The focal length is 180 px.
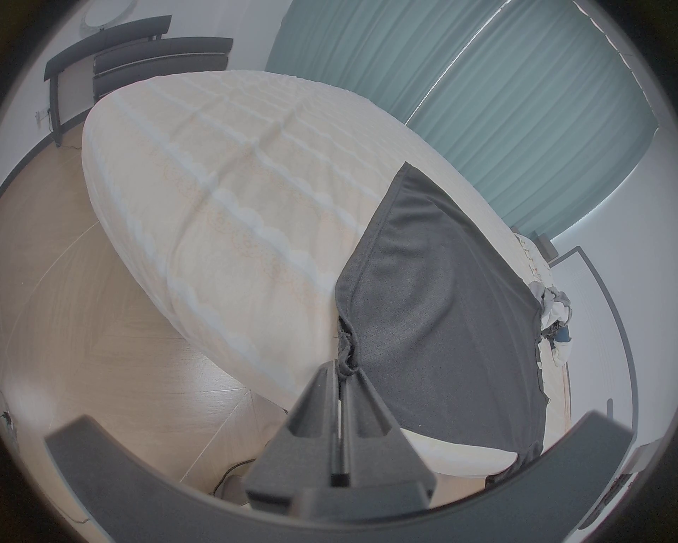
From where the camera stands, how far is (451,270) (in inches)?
8.63

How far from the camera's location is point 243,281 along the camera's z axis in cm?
11.3

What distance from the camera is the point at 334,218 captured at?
0.579ft

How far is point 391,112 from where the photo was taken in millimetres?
1155

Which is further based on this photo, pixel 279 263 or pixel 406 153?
pixel 406 153

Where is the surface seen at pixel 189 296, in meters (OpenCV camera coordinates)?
(-0.102, 0.017, 0.104)

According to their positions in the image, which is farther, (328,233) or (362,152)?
(362,152)

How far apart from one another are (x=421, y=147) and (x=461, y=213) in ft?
1.991

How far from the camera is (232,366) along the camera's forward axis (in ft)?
0.370

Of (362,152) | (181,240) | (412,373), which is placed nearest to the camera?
(181,240)

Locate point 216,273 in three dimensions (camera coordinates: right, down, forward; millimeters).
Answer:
(-81, 1, 109)

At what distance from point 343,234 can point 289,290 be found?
77mm

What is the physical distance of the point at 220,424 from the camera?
1.051 ft

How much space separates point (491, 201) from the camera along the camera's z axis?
4.106 ft

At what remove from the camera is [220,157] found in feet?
0.480

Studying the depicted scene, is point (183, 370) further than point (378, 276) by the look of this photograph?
Yes

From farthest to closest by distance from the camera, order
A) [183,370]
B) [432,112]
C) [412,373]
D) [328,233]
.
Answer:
[432,112], [183,370], [328,233], [412,373]

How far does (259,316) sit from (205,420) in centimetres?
46.7

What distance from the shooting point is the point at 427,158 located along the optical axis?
0.588 metres

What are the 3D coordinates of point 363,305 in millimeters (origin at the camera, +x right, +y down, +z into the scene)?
(19, 26, 139)

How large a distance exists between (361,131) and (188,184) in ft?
1.368

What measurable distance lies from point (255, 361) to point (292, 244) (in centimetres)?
9.0
